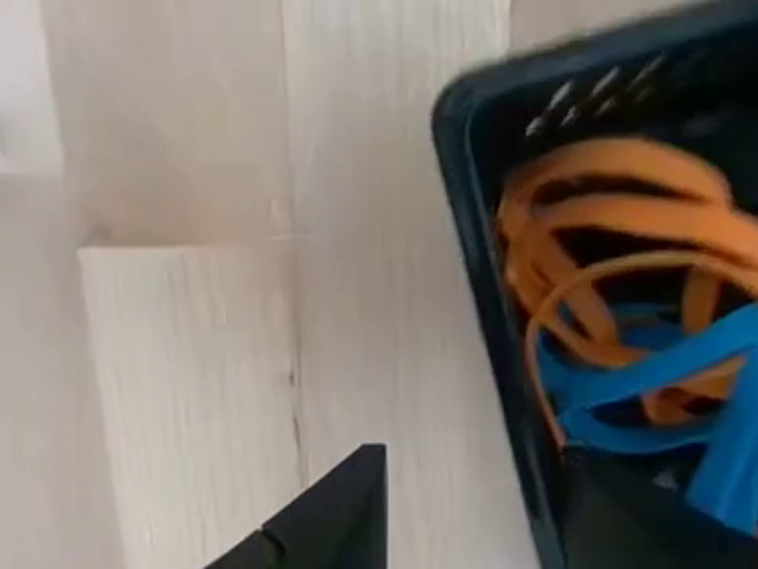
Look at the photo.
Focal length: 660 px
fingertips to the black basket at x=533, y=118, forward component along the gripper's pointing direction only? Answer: 1.6 cm
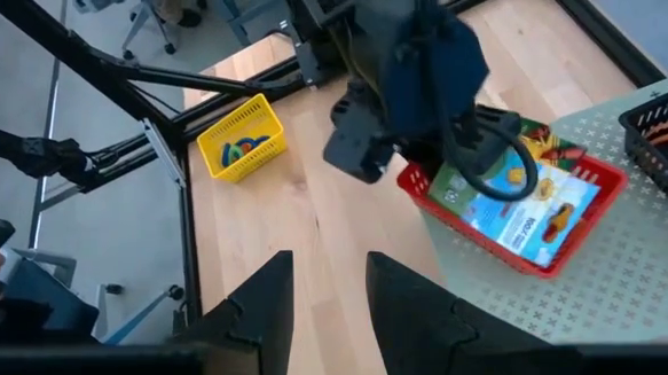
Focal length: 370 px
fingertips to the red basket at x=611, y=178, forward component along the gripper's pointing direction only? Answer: 15.9 cm
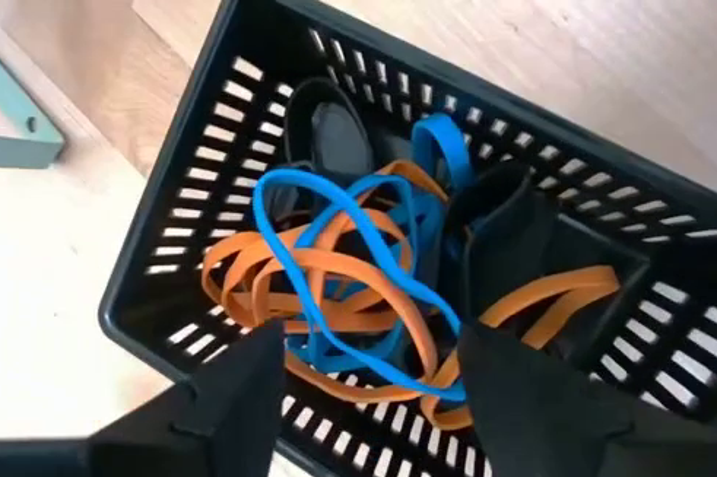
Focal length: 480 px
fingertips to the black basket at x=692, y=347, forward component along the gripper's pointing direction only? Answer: 0.9 cm
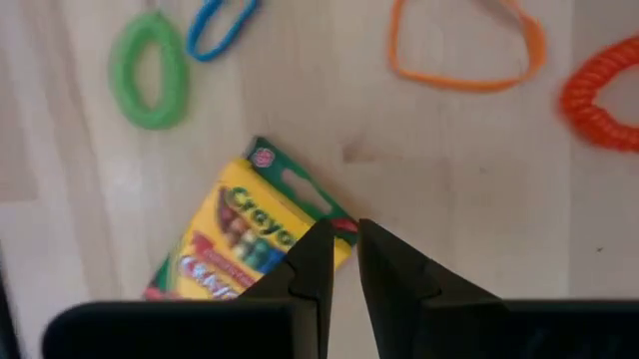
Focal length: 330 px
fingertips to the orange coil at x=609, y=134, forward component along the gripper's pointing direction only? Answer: 2.7 cm
